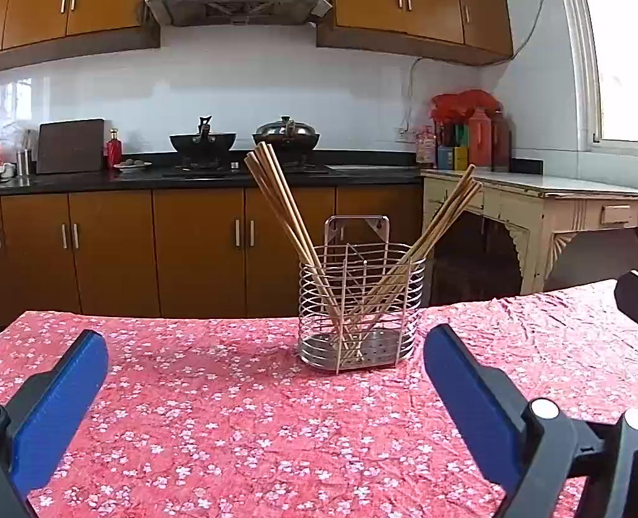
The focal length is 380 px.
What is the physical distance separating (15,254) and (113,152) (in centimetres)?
75.1

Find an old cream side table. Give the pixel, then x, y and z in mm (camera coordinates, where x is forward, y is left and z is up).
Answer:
(547, 203), at (879, -613, 129)

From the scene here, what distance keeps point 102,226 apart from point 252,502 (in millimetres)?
1453

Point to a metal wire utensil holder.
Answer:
(361,314)

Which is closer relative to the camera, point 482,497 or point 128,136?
point 482,497

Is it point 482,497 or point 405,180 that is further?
point 405,180

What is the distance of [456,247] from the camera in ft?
5.546

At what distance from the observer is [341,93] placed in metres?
2.007

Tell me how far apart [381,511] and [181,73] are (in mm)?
2097

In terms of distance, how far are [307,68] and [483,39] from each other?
3.393ft

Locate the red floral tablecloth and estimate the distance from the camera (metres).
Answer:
[244,469], 0.274 metres

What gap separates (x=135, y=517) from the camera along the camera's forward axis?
0.670 ft

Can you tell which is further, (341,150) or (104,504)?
(341,150)

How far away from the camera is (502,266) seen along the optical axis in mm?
1444

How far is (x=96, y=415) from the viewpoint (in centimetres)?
30.4

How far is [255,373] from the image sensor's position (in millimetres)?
421

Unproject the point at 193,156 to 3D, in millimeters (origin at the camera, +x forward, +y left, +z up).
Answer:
(1617, 564, 461)

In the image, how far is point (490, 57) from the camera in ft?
6.187

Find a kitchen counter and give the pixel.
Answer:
[145,182]

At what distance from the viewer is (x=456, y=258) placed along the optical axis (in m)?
1.513

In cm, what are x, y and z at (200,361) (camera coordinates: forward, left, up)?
(43.1, 13.9, -12.5)
